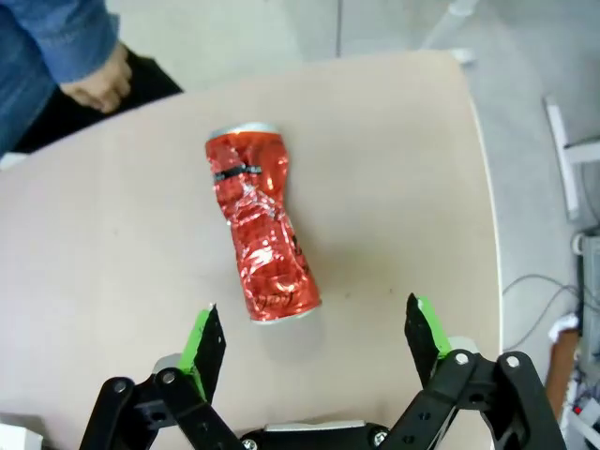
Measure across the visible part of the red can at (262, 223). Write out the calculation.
Real span ≈ 12.3 cm
Endpoints: (240, 125), (283, 317)
Apparent span = √((283 − 240)² + (317 − 125)²) = 197 px
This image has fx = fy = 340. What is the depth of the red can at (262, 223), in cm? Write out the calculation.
Depth = focal length × real span ÷ apparent span = 340 × 12.3 ÷ 197 = 21.2 cm
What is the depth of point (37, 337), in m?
0.27
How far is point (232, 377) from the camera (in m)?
0.26
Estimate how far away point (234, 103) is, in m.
0.24
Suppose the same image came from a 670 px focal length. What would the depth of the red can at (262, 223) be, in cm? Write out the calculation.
Depth = focal length × real span ÷ apparent span = 670 × 12.3 ÷ 197 = 41.8 cm
